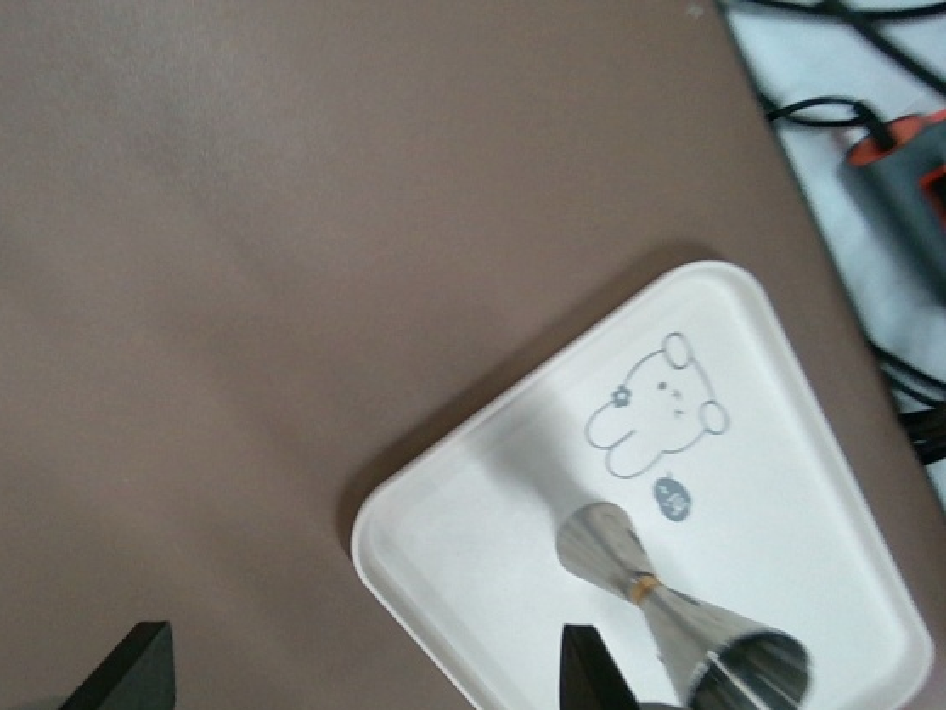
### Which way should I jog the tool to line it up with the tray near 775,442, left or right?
Right, judging by the image.

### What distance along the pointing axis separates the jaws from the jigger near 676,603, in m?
0.087 m forward.

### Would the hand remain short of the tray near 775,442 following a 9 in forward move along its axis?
no

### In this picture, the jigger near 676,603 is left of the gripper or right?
Right, judging by the image.

